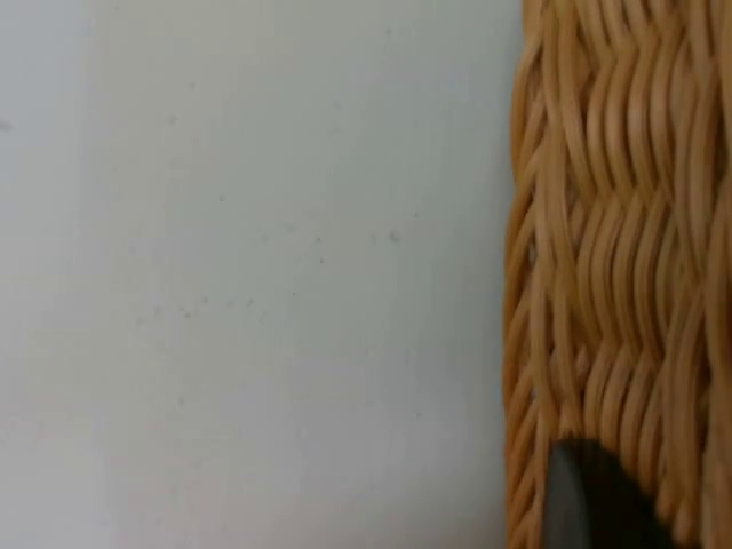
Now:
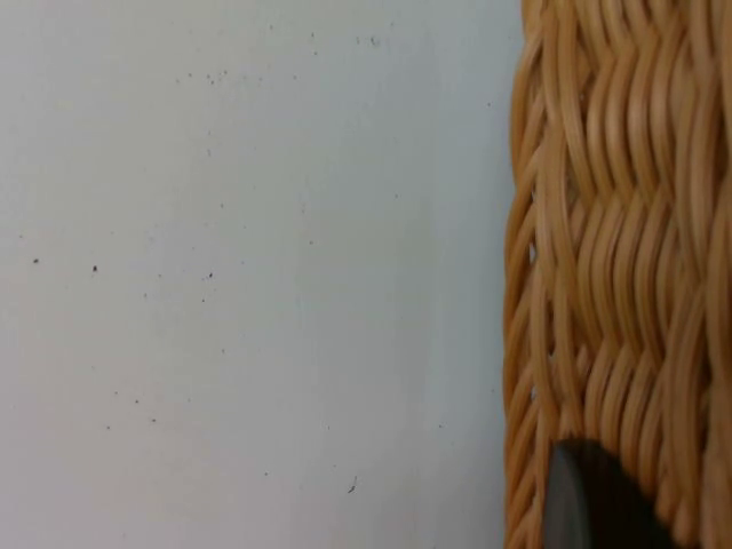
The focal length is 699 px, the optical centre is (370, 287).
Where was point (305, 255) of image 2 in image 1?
[302, 511]
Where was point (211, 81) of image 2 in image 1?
[186, 309]
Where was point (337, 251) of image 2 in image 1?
[344, 497]
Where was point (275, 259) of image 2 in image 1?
[261, 523]
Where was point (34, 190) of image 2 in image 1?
out of view
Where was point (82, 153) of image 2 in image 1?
[1, 431]
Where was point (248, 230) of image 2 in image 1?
[228, 492]
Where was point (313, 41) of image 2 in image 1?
[323, 240]
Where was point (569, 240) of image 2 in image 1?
moved
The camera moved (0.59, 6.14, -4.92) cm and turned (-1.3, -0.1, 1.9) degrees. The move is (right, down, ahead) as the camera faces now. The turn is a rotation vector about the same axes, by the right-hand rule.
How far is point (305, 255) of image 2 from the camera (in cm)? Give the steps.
In image 1: (302, 511)
Lens distortion: small
With the camera's turn undone = (302, 511) rotated by (1.3, 0.1, -1.9) degrees = (311, 496)
Disparity in y = 496 - 255 = 241 px
Pixels from centre = 496 - 287 = 209 px
Depth = (focal length * move down - pixels from centre * move ahead) / disparity = (699 * 6.14 - 209 * (-4.92)) / 241 = (4291.86 - (-1028.28)) / 241 = 5320.14 / 241 = 22.1 cm
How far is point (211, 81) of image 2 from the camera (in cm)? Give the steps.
In image 1: (186, 309)
Lens distortion: small
With the camera's turn undone = (186, 309) rotated by (1.3, 0.1, -1.9) degrees = (188, 299)
Disparity in y = 299 - 81 = 218 px
Pixels from centre = 299 - 287 = 12 px
Depth = (focal length * move down - pixels from centre * move ahead) / disparity = (699 * 6.14 - 12 * (-4.92)) / 218 = (4291.86 - (-59.04)) / 218 = 4350.9 / 218 = 20.0 cm
